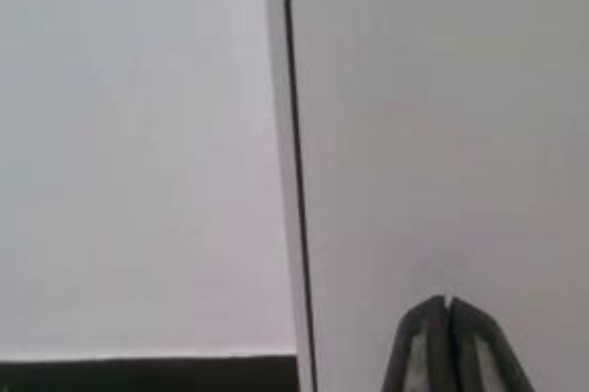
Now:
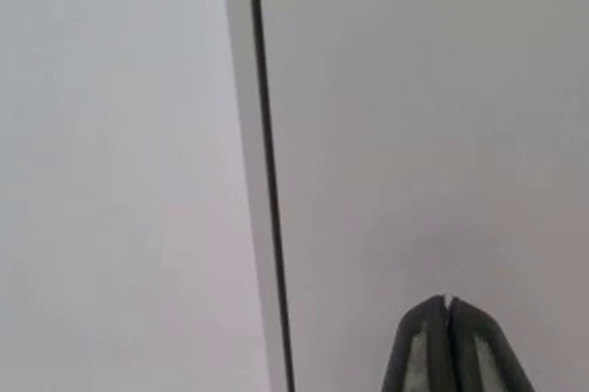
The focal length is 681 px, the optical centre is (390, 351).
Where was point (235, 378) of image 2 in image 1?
[258, 324]
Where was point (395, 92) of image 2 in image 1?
[395, 26]
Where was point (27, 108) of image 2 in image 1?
[73, 74]
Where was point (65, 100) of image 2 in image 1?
[106, 66]
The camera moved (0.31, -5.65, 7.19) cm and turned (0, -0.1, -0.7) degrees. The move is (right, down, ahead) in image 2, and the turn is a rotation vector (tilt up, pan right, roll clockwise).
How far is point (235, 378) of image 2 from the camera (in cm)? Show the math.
Same point in image 1: (258, 324)
Lens distortion: small
Corrected for the turn = (258, 324) rotated by (0, 0.1, 0.7) degrees = (260, 322)
Shift in y = 322 - 378 = -56 px
Pixels from centre = 322 - 351 = -29 px
Depth = (focal length * move down - pixels from centre * move ahead) / shift = (681 * (-5.65) - (-29) * 7.19) / (-56) = (-3847.65 - (-208.51)) / (-56) = -3639.14 / (-56) = 65.0 cm
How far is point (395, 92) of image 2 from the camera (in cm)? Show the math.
Same point in image 1: (395, 26)
Lens distortion: small
Corrected for the turn = (395, 26) rotated by (0, 0.1, 0.7) degrees = (400, 26)
Shift in y = 26 - 92 = -66 px
Pixels from centre = 26 - 351 = -325 px
Depth = (focal length * move down - pixels from centre * move ahead) / shift = (681 * (-5.65) - (-325) * 7.19) / (-66) = (-3847.65 - (-2336.75)) / (-66) = -1510.9 / (-66) = 22.9 cm
